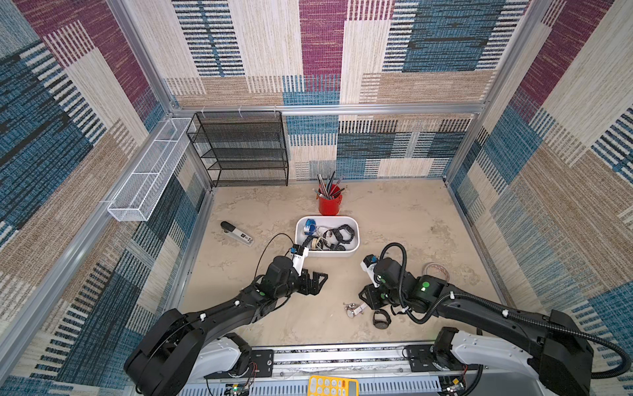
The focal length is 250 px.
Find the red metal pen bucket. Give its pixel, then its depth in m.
(329, 195), 1.068 m
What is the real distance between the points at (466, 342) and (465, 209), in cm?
68.2
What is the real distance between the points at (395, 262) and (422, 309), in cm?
12.0
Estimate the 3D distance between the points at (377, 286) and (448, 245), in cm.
45.4
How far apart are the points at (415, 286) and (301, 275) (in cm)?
32.6
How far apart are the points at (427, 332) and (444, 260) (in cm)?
28.6
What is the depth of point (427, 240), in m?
1.022
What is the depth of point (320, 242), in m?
0.993
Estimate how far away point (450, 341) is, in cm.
65.4
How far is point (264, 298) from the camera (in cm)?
64.0
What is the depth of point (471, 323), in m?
0.519
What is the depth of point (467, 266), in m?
0.949
